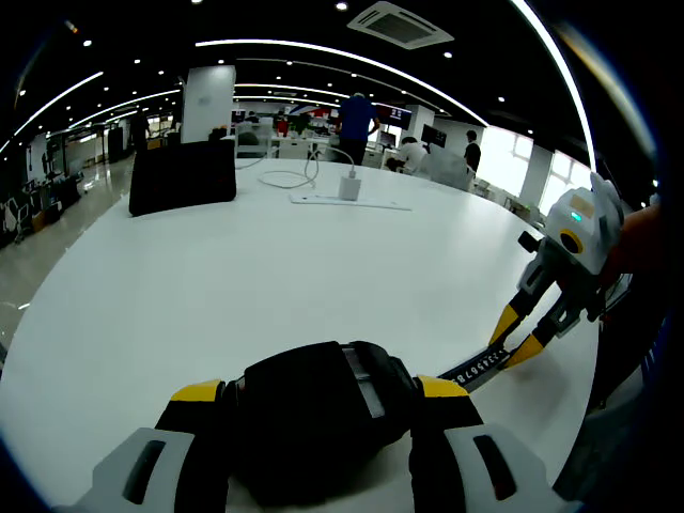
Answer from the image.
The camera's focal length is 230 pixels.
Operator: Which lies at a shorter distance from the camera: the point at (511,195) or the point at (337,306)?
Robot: The point at (337,306)
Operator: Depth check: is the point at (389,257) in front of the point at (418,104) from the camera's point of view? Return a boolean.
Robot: True
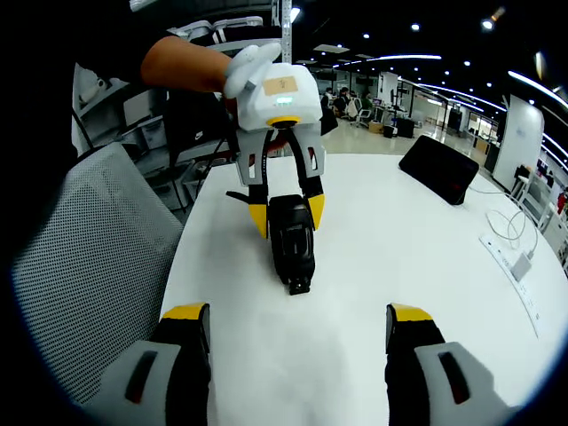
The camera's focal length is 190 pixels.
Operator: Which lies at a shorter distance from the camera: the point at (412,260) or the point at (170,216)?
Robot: The point at (412,260)
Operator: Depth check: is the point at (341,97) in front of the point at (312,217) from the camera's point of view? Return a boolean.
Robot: False
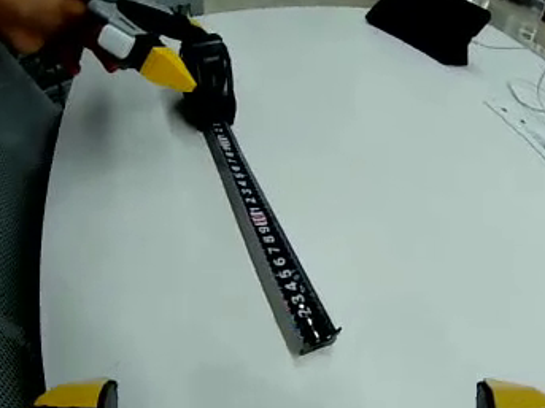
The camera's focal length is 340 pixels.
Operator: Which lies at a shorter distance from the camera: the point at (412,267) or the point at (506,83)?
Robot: The point at (412,267)
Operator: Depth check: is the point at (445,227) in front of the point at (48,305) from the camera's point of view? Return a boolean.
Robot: False
